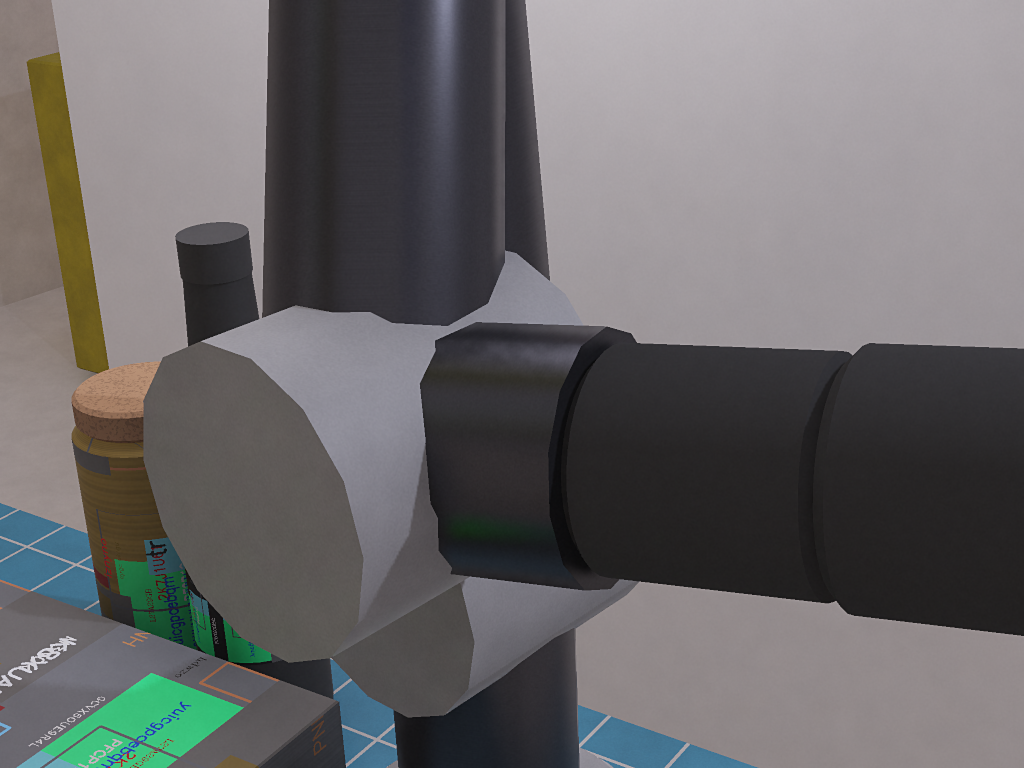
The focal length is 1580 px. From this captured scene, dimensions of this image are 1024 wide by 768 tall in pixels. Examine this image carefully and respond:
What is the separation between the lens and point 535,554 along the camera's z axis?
38.9cm

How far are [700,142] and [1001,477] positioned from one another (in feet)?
1.727

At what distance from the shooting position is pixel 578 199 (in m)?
0.891

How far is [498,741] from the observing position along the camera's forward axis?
0.552 m

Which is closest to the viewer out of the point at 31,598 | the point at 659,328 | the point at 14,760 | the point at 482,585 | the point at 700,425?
the point at 700,425

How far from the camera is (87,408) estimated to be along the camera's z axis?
705 millimetres

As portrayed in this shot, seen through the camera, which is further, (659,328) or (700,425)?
(659,328)

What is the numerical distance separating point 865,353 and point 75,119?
33.82 inches

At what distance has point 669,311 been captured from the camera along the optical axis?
2.900 ft

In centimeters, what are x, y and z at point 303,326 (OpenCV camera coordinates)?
(-5.3, -1.5, 40.4)

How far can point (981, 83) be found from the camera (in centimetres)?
73.9

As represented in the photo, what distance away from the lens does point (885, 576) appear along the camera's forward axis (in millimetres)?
347

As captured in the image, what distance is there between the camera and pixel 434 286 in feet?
1.365

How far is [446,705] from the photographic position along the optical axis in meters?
0.519

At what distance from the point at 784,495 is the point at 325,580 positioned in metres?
0.118

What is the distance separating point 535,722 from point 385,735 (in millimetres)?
178

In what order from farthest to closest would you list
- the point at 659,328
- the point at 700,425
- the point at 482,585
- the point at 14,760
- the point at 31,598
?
the point at 659,328, the point at 31,598, the point at 14,760, the point at 482,585, the point at 700,425

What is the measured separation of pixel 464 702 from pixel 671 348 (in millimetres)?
203

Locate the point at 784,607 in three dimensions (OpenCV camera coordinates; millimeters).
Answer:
(157, 129, 912)

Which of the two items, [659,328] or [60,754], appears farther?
[659,328]

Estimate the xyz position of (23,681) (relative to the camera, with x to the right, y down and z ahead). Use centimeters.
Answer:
(-20.6, 12.6, 66.7)

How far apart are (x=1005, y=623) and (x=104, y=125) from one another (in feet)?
2.872
